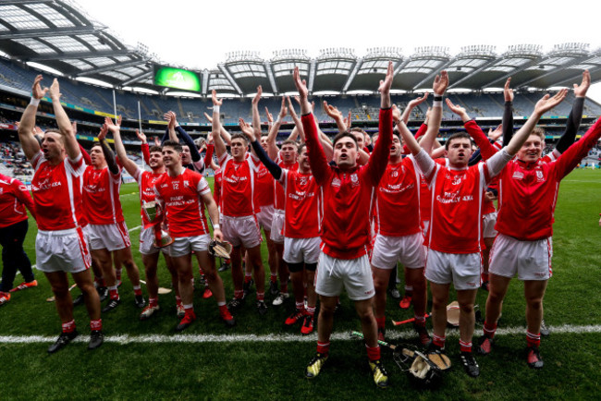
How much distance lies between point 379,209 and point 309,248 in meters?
1.03

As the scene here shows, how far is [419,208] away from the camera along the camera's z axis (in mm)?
3389

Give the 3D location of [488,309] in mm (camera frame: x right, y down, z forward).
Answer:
(2151, 1242, 3152)

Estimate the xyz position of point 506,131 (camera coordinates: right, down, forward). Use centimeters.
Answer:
(233, -78, 313)

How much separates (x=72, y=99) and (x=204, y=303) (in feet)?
149

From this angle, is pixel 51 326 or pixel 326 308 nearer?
pixel 326 308

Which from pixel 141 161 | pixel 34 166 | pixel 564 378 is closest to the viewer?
pixel 564 378

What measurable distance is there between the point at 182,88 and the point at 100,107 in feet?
39.2

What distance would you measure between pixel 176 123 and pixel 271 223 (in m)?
2.44

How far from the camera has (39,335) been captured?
12.4 ft

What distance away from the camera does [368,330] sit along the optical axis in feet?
9.11

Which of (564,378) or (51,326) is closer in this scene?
(564,378)

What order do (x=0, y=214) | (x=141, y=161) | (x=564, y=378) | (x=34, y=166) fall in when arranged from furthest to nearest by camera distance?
(x=141, y=161) > (x=0, y=214) > (x=34, y=166) > (x=564, y=378)

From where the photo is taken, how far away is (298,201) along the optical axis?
12.1ft

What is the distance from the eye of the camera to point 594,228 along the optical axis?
7605 millimetres

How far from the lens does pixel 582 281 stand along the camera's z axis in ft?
15.2

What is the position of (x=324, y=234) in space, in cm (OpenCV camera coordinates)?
(24, 35, 282)

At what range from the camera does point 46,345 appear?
11.8 feet

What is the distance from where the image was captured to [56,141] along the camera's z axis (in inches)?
136

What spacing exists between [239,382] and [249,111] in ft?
165

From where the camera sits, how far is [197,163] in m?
5.00

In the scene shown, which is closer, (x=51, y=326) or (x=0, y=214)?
(x=51, y=326)

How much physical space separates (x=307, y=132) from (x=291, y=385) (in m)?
2.47
